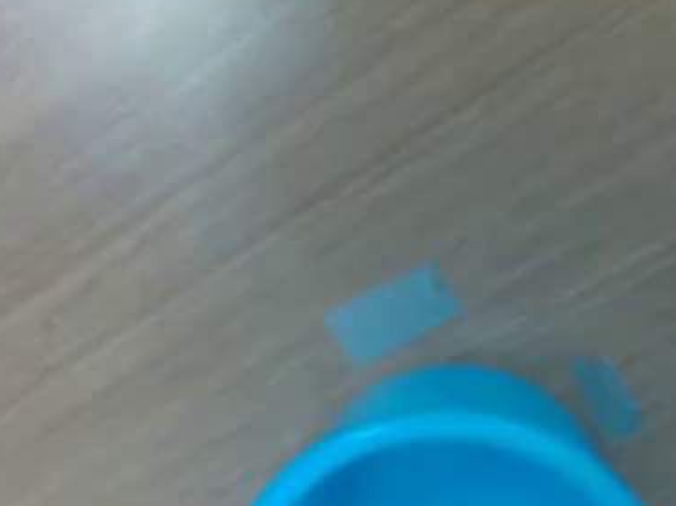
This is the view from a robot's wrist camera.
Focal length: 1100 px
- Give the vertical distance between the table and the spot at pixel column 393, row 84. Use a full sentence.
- Measured up from the table, the spot at pixel column 393, row 84 is at 0.0 centimeters.
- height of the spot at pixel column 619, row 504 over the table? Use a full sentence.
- Measured up from the table, the spot at pixel column 619, row 504 is at 7.6 centimeters.
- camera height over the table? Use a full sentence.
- The lens's height over the table is 29.1 centimeters.
